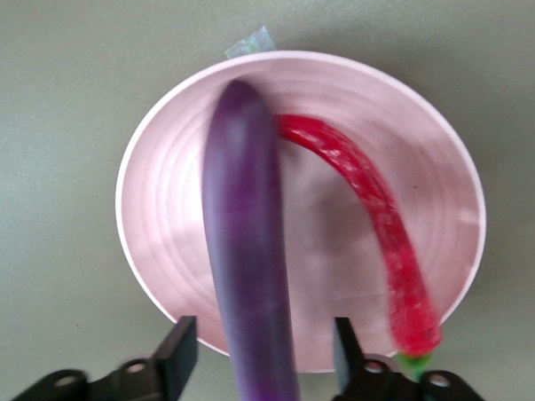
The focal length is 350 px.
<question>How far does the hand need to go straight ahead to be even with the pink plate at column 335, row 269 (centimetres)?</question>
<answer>5.3 cm.</answer>
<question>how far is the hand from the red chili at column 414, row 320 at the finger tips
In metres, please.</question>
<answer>0.076 m.</answer>
